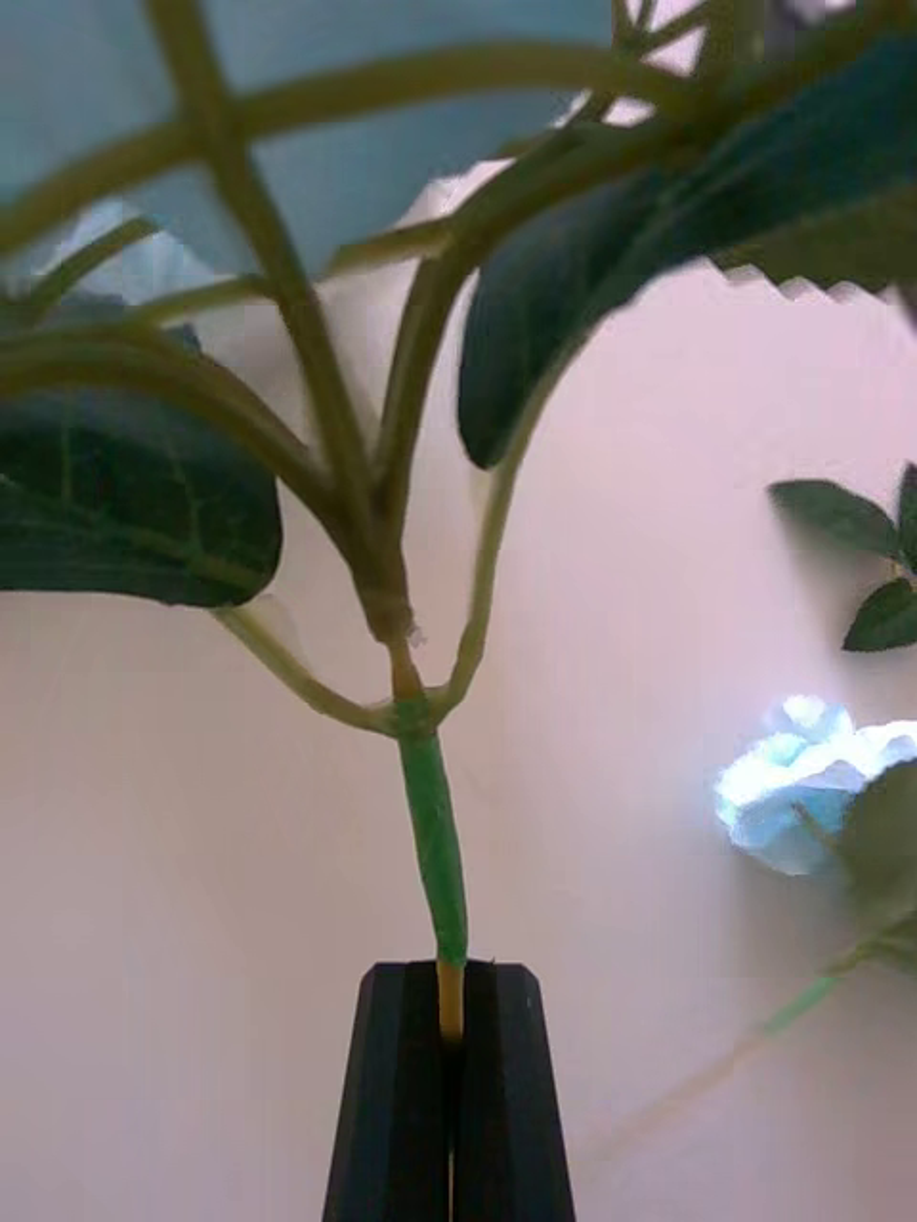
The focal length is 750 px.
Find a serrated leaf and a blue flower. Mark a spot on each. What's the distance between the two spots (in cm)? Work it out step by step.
Serrated leaf: pixel (889, 625), depth: about 36.5 cm
Blue flower: pixel (810, 753), depth: about 31.6 cm
Gap in the image plane: about 8.2 cm
Depth gap = 36.5 - 31.6 = 4.9 cm
Distance = sqrt(gap in the image plane^2 + depth gap^2) = sqrt(8.2^2 + 4.9^2) = 9.6 cm
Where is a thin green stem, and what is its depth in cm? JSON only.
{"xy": [243, 625], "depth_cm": 30.9}
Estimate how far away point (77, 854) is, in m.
0.29
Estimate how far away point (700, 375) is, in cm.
36.8
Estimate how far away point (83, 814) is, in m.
0.29
